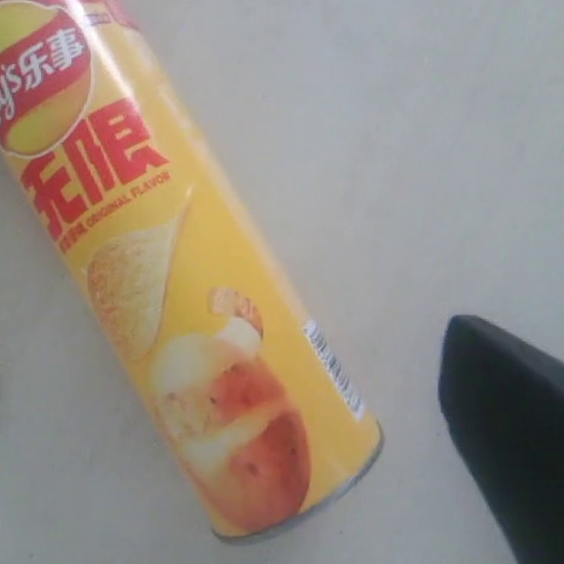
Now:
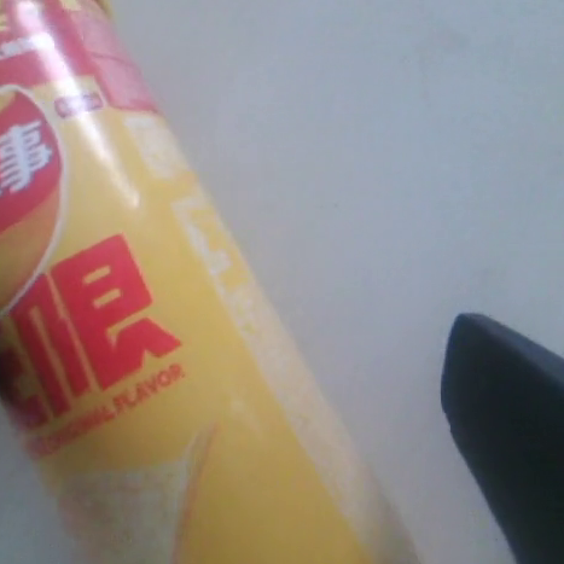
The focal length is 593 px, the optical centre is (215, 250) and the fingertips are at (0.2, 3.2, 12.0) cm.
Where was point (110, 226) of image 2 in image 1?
[122, 92]
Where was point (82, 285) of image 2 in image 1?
[108, 125]
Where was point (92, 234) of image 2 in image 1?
[112, 96]
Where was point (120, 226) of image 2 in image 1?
[128, 93]
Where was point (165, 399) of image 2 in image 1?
[160, 190]
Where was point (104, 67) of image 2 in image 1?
out of view
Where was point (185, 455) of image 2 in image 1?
[174, 219]
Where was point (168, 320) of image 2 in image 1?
[160, 148]
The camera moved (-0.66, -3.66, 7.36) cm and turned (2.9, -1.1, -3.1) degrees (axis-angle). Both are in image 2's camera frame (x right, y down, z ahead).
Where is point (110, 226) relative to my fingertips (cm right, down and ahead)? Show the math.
Match in image 1: (122, 92)
Lens distortion: small
Corrected for the turn = (122, 92) rotated by (-2.9, 1.1, 3.1) degrees = (142, 120)
Disparity in y = 120 - 226 = -106 px
Pixels from centre = 120 - 250 = -130 px
Depth = (focal length · move down - pixels from centre · move ahead) / disparity = (593 · (-3.66) - (-130) · 7.36) / (-106) = (-2170.38 - (-956.8)) / (-106) = -1213.58 / (-106) = 11.4 cm
Right of the camera = (x - centre x) · depth / focal length = (110 - 215) · 11.4 / 593 = -2.0 cm
Down from the camera = (y - centre y) · depth / focal length = (226 - 250) · 11.4 / 593 = -0.5 cm
Offset = (right, down, depth) - fingertips = (-2.0, -0.5, 11.4) - (0.2, 3.2, 12.0) = (-2.2, -3.7, -0.6) cm
Would closing now pinch that exact spot? no
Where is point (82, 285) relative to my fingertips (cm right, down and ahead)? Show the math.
Match in image 1: (108, 125)
Lens distortion: small
Corrected for the turn = (108, 125) rotated by (-2.9, 1.1, 3.1) degrees = (127, 151)
Disparity in y = 151 - 285 = -134 px
Pixels from centre = 151 - 250 = -99 px
Depth = (focal length · move down - pixels from centre · move ahead) / disparity = (593 · (-3.66) - (-99) · 7.36) / (-134) = (-2170.38 - (-728.64)) / (-134) = -1441.74 / (-134) = 10.8 cm
Right of the camera = (x - centre x) · depth / focal length = (82 - 215) · 10.8 / 593 = -2.4 cm
Down from the camera = (y - centre y) · depth / focal length = (285 - 250) · 10.8 / 593 = 0.6 cm
Offset = (right, down, depth) - fingertips = (-2.4, 0.6, 10.8) - (0.2, 3.2, 12.0) = (-2.6, -2.6, -1.2) cm
Would closing now pinch that exact spot? no
